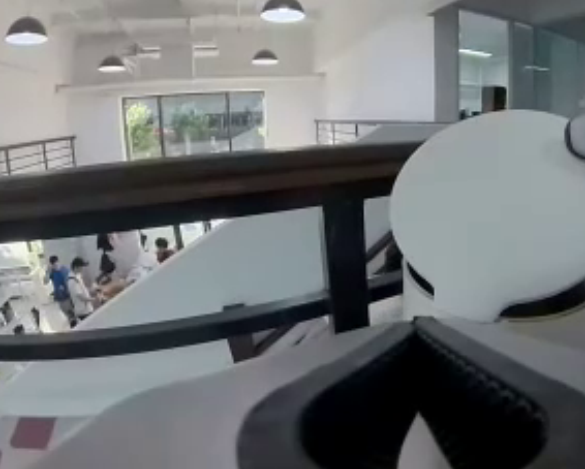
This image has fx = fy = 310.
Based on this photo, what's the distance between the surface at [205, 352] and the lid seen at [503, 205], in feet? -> 7.3
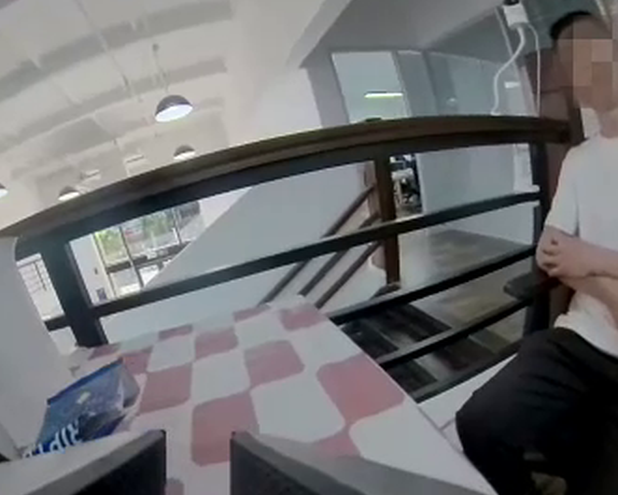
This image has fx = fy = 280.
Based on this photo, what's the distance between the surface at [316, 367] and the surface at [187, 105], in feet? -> 13.1
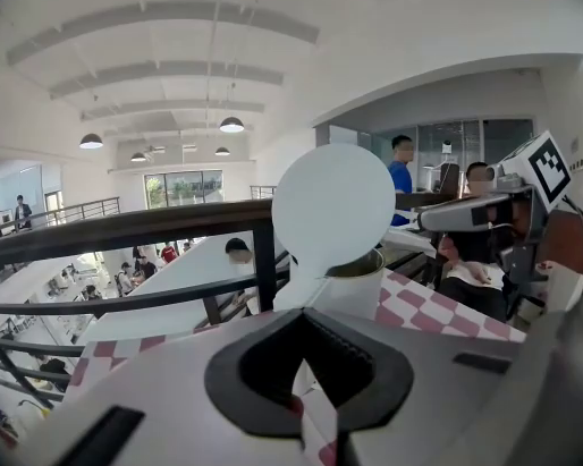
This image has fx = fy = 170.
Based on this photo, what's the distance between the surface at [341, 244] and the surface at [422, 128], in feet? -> 13.7
